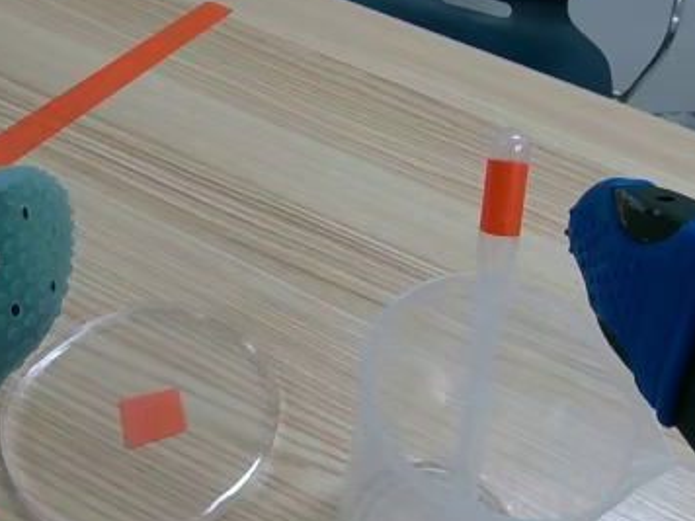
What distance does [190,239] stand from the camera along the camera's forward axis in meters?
0.343

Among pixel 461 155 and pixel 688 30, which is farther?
pixel 688 30

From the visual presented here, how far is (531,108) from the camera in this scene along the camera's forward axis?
1.485ft

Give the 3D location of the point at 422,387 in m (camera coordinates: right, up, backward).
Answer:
(0.023, -0.038, -0.238)

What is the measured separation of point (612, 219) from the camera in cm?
11.3

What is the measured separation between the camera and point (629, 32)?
56.32 inches

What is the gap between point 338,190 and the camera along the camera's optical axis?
1.240 ft

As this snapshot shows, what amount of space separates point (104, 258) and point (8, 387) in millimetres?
68

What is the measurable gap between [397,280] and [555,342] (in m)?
0.130

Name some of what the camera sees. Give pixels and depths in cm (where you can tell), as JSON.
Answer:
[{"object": "dropper", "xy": [485, 309], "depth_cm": 22.0}, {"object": "beaker", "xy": [471, 504]}]

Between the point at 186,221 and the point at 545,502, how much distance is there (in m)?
0.196

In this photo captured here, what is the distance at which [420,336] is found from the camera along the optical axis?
21.9 centimetres

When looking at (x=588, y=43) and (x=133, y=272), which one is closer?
(x=133, y=272)

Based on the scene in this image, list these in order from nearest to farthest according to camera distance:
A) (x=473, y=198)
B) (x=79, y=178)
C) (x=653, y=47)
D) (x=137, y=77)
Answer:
(x=79, y=178) < (x=473, y=198) < (x=137, y=77) < (x=653, y=47)

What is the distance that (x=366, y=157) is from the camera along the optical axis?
399mm

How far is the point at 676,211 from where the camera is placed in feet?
0.331

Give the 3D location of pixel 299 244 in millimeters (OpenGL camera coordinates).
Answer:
(-21, 8, -351)

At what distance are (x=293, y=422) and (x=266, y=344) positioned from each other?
36mm
